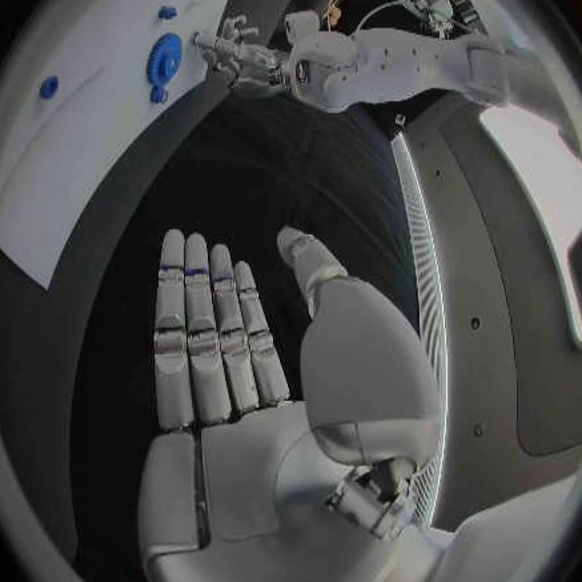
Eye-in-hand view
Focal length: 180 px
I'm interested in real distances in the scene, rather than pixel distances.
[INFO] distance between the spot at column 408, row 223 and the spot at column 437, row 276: 51.5 cm
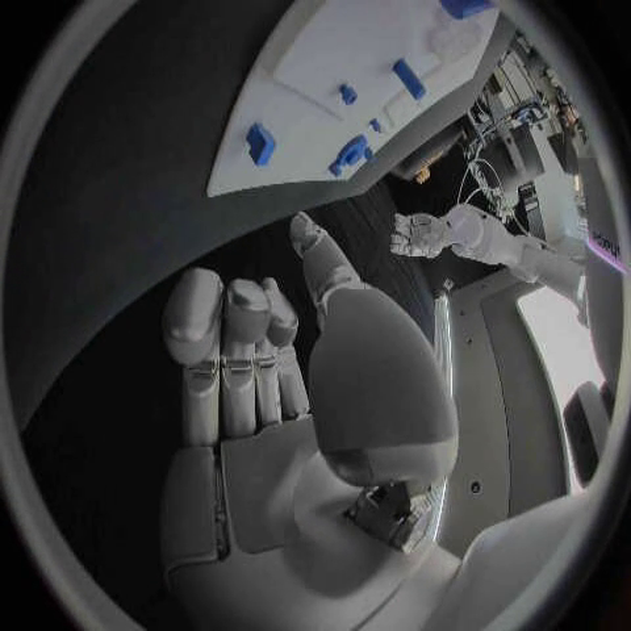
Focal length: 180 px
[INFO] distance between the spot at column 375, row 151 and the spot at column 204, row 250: 41.3 cm
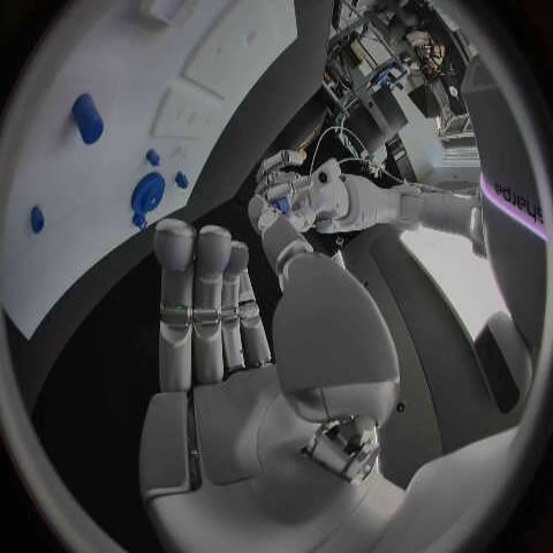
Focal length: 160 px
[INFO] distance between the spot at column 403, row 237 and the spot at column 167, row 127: 245.2 cm
